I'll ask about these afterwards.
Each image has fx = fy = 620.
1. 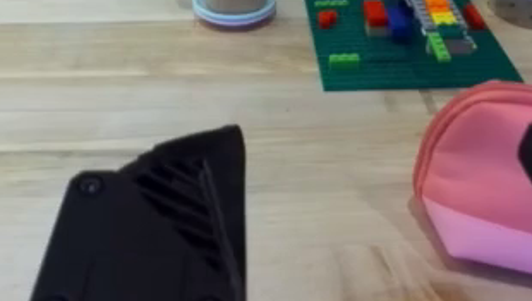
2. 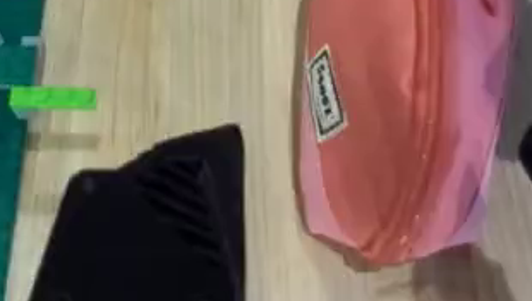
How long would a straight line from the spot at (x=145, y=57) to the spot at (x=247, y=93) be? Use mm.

54

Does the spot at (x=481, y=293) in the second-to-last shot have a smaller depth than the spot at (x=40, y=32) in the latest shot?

no

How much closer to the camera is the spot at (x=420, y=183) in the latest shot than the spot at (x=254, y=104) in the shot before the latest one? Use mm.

255

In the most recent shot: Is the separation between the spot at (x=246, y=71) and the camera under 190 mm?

no

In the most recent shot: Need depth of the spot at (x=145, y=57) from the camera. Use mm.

304

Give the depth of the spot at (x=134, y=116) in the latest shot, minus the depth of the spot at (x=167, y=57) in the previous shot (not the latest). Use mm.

-237

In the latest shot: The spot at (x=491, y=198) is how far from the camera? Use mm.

298

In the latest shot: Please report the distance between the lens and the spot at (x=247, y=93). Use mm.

303

